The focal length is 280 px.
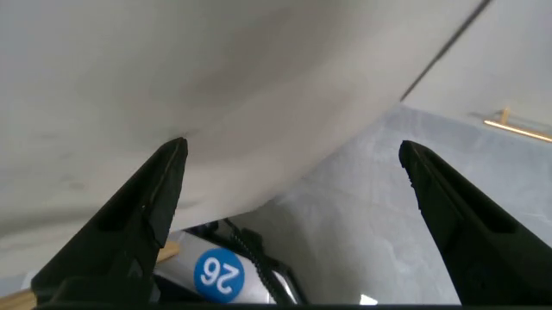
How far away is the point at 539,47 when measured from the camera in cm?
32.3

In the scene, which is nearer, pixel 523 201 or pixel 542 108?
pixel 542 108

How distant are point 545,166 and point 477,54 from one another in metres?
0.486

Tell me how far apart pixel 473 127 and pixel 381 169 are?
0.240 m

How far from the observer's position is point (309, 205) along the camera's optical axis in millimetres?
744

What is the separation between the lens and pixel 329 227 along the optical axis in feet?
2.390

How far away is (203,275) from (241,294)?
7.7 cm

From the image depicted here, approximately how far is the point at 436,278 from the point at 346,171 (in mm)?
331

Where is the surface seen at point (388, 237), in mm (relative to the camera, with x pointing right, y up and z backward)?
(285, -209, -700)

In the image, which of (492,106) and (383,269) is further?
(383,269)

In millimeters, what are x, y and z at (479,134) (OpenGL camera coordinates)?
(503, 47, -682)

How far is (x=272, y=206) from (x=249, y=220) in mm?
75

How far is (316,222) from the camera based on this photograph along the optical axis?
2.412 ft

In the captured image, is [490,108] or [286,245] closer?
[490,108]

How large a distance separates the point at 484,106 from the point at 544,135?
109 mm

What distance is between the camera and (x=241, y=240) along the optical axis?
526mm

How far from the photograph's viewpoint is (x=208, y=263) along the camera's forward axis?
1.709 feet

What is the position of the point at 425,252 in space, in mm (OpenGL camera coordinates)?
(369, -242, -681)

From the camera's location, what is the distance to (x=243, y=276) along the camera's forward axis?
50.8 cm

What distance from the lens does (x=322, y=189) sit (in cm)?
74.3

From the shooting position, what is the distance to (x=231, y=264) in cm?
51.4
